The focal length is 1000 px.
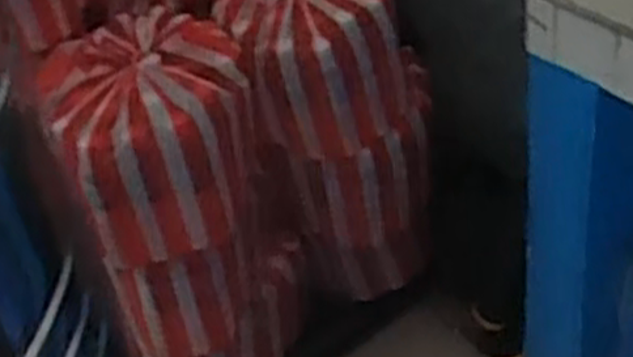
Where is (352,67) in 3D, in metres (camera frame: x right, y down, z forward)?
(0.052, -0.161, 1.440)

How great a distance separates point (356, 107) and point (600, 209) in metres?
0.39

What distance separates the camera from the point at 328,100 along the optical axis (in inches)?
58.12

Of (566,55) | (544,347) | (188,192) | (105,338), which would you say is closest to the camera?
(105,338)

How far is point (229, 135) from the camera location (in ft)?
4.50

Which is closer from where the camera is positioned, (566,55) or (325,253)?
(566,55)

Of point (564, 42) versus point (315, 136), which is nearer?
point (564, 42)

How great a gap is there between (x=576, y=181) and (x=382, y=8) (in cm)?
37.0

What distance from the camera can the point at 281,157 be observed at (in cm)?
155.2

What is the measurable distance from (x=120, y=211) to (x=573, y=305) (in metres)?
0.70

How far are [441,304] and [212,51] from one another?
66.3 cm

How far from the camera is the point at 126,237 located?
1383 mm

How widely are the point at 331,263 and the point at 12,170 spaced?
984 mm

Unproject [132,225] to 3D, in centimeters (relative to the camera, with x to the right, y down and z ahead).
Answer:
(-25.2, 6.4, 137.1)

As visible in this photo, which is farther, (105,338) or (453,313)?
(453,313)

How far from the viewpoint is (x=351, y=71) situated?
1.44 m

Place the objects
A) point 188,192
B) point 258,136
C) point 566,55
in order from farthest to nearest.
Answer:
point 258,136 > point 188,192 > point 566,55

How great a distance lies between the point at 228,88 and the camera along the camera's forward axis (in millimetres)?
1386

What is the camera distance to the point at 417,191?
5.462 feet

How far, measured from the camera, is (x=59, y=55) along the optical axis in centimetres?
140.1

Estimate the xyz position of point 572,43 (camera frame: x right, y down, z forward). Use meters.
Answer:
(0.312, -0.164, 1.210)

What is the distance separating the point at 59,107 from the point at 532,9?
633mm

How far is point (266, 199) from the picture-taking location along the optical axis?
1.61m
